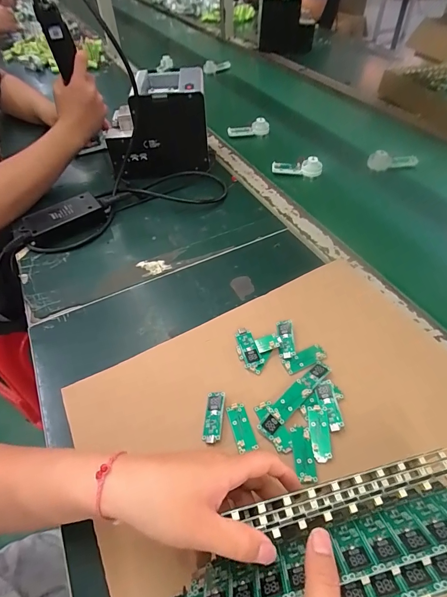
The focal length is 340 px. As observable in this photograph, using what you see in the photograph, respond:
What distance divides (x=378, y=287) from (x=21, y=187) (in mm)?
592

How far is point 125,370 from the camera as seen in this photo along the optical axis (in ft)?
1.27

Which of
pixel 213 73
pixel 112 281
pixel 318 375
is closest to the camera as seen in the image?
pixel 318 375

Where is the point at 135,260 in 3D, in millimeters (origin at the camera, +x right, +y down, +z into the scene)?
(-131, -57, 504)

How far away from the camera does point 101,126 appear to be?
2.202 ft

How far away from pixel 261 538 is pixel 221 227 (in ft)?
1.38

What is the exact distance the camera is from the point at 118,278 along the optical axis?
0.48 meters

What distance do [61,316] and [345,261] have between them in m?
0.39

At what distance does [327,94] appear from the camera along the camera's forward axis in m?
0.93

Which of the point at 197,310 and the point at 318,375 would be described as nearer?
the point at 318,375

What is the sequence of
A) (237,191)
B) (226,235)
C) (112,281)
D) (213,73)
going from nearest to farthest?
1. (112,281)
2. (226,235)
3. (237,191)
4. (213,73)

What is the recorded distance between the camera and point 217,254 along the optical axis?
0.51 metres

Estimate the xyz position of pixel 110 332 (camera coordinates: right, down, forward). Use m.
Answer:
(-0.141, 0.043, 0.422)

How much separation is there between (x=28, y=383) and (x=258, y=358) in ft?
2.74

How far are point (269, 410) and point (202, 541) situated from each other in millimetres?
147

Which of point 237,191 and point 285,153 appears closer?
point 237,191

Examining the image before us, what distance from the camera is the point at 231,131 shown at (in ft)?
2.48

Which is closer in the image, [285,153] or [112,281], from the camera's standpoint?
[112,281]

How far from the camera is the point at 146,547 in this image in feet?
0.92

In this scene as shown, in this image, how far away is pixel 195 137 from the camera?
1.978ft

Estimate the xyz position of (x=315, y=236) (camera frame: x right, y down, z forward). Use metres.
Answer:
(0.142, -0.096, 0.521)

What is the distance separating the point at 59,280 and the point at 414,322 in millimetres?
477

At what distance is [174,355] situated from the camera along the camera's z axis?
1.302 feet
